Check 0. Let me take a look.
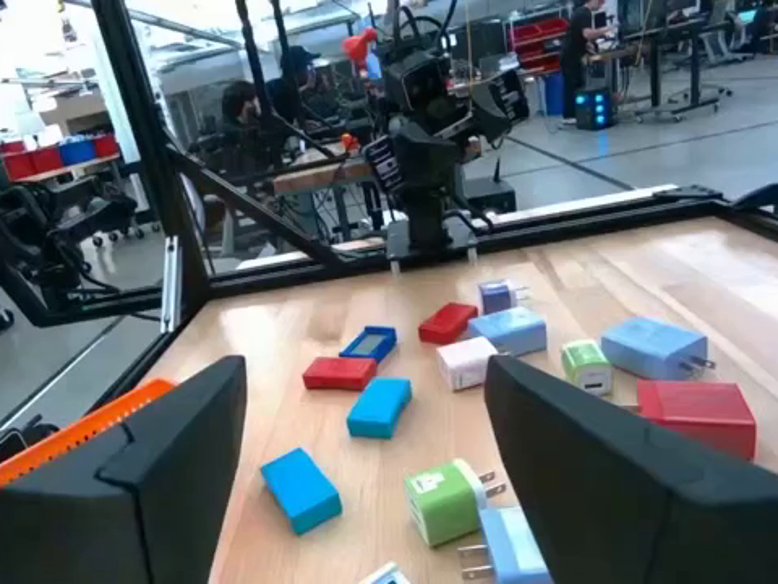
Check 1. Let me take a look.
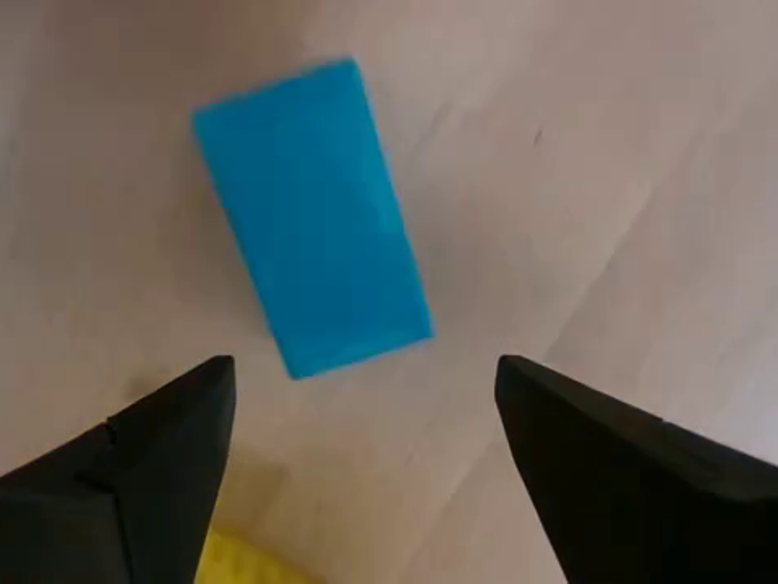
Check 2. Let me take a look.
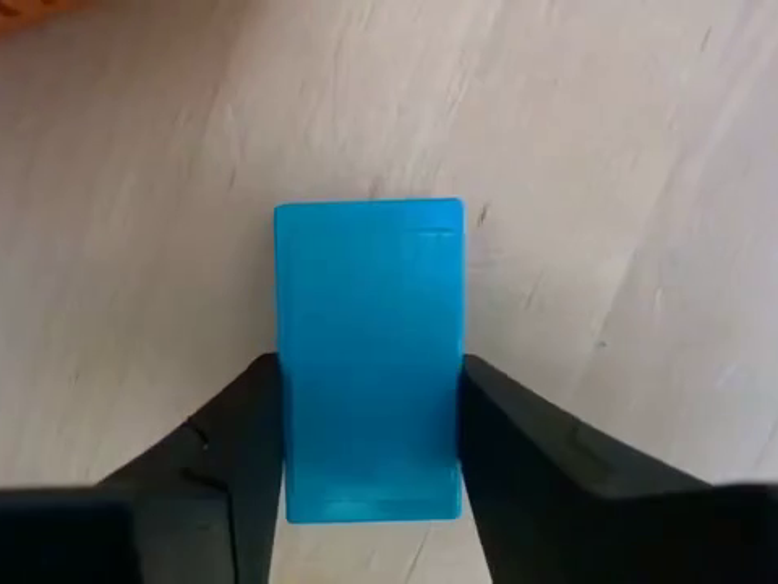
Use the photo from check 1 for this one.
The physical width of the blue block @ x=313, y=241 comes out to 34 mm.
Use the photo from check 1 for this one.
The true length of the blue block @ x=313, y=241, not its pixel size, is 61 mm.
